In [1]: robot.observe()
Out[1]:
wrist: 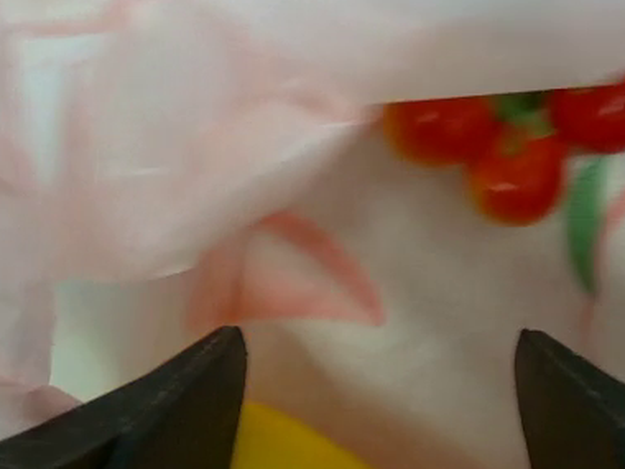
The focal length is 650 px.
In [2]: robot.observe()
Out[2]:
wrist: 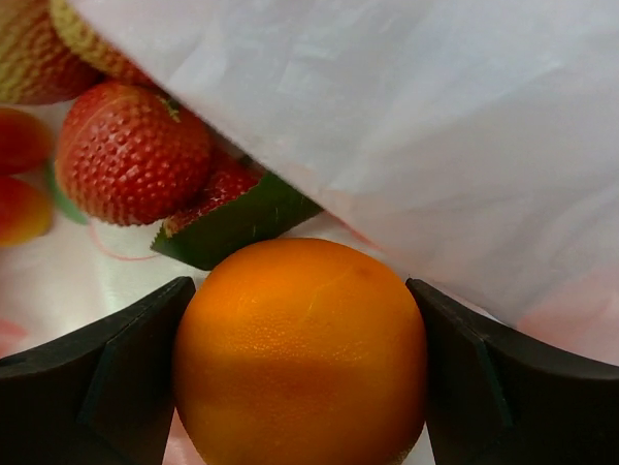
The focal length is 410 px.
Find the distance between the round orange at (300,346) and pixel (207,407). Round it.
Roughly 3 cm
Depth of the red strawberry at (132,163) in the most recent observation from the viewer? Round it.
Roughly 10 cm
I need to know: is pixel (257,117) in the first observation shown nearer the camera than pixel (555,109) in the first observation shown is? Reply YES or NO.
NO
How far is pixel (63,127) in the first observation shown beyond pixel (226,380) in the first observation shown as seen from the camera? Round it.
Roughly 5 cm
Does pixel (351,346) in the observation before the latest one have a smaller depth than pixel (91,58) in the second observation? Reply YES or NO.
NO
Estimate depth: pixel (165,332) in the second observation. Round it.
Roughly 12 cm
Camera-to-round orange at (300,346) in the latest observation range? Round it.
Roughly 10 cm
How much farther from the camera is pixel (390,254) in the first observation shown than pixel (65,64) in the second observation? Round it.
6 cm
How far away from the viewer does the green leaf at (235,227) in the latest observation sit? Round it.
Roughly 12 cm
